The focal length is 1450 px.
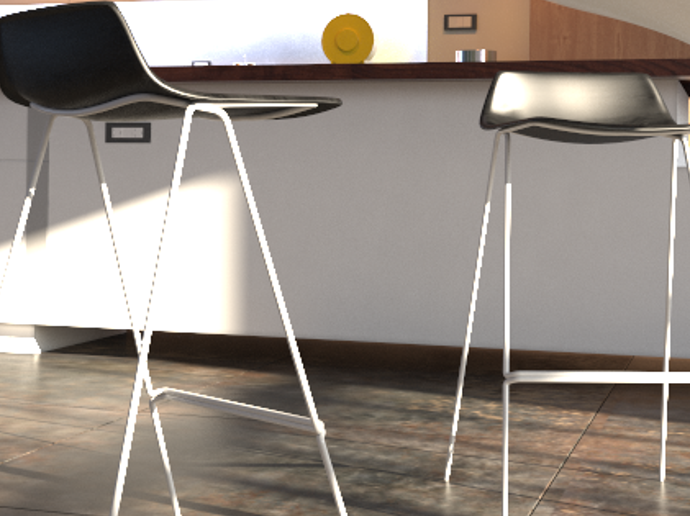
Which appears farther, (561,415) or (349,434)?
(561,415)

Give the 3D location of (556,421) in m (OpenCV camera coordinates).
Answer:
(0.53, 0.41, 3.77)

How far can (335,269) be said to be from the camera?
4.55 metres

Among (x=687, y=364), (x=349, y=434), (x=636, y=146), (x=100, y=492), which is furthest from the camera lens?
(x=687, y=364)

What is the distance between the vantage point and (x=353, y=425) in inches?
143

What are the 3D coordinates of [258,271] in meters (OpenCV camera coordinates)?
(-0.28, 0.04, 4.62)

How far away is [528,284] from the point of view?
14.4 feet

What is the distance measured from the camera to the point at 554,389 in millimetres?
4367

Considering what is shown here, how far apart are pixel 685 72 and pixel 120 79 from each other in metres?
2.64

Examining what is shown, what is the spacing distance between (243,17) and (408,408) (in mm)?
4126

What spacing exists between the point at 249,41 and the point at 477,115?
3.40 metres

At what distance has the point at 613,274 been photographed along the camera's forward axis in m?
4.34

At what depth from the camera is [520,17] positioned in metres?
7.02

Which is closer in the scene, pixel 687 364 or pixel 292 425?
pixel 292 425

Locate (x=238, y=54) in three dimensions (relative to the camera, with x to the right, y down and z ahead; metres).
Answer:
(-0.57, -1.08, 7.64)

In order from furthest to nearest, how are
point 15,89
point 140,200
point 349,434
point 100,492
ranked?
1. point 140,200
2. point 349,434
3. point 100,492
4. point 15,89

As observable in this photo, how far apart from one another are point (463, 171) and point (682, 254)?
679mm

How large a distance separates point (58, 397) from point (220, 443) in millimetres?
795

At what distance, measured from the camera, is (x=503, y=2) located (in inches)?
277

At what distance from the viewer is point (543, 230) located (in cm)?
438

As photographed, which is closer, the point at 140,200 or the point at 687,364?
the point at 140,200

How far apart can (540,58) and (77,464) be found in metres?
3.92

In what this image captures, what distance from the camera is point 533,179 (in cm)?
438
